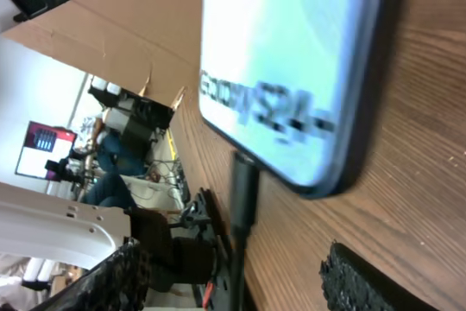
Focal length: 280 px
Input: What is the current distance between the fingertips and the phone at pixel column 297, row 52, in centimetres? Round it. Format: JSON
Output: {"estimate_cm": 7}
